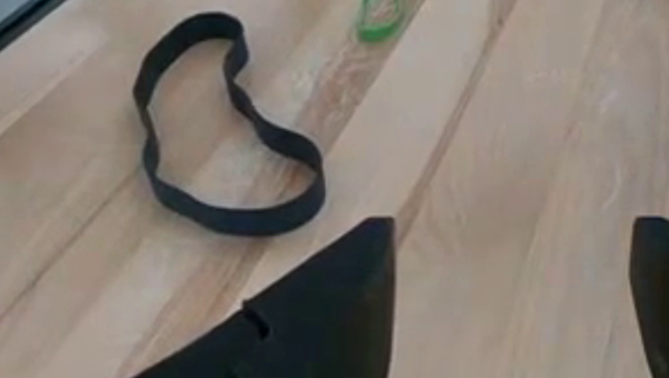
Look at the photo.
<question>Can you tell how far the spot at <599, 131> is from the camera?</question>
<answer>about 32.0 centimetres</answer>
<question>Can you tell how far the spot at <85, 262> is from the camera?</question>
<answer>about 29.6 centimetres</answer>
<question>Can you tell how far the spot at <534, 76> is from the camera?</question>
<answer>about 34.7 centimetres</answer>
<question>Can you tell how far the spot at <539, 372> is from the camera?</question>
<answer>about 24.7 centimetres</answer>
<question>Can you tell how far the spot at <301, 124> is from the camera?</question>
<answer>about 33.7 centimetres</answer>
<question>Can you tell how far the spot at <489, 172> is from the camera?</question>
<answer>about 30.8 centimetres</answer>
